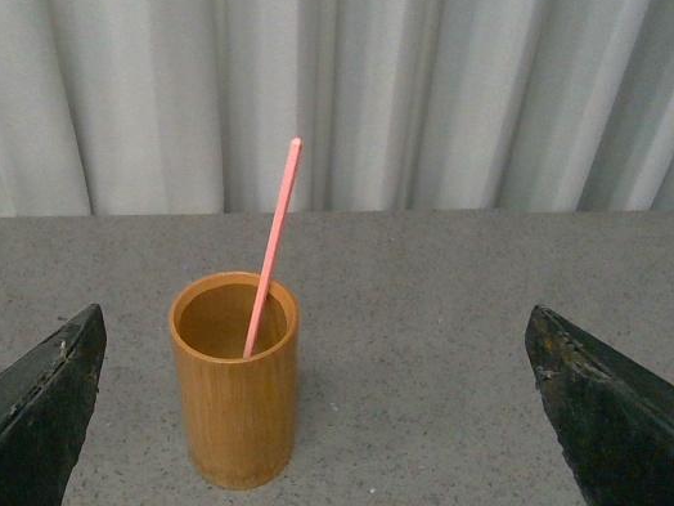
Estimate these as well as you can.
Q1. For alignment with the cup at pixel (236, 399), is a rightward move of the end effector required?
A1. No

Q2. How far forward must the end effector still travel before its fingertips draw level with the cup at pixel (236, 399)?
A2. Approximately 12.6 centimeters

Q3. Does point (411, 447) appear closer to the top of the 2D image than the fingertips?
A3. No

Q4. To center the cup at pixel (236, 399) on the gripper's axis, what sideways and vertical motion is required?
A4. Left 2.5 centimeters / down 18.0 centimeters

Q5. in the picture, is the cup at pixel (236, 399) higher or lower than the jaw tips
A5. Lower

